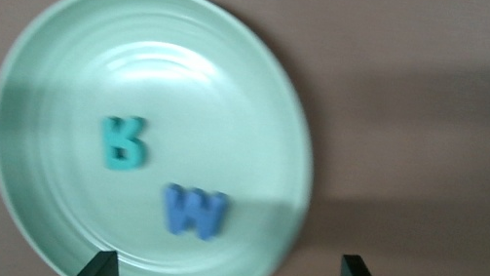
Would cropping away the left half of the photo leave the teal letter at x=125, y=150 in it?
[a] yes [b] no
b
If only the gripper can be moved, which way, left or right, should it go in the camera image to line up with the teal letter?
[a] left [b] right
a
